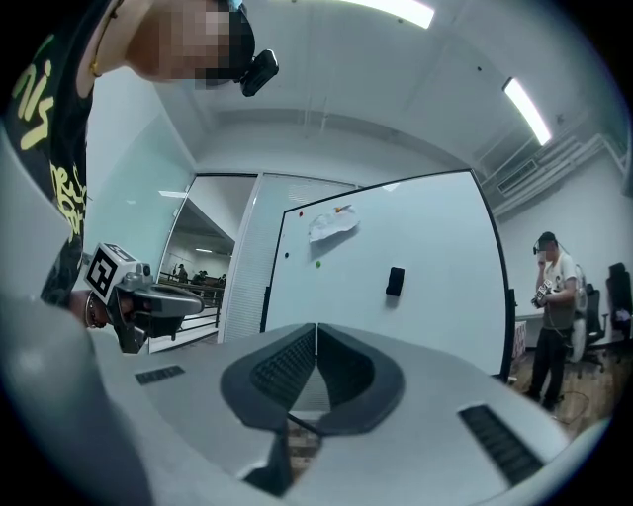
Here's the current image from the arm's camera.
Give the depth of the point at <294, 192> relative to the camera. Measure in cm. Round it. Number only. 156
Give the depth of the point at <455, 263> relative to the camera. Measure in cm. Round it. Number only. 45
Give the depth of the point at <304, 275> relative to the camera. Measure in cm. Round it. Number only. 83
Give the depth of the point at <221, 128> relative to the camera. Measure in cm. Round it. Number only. 179
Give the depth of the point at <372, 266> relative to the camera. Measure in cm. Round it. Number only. 64
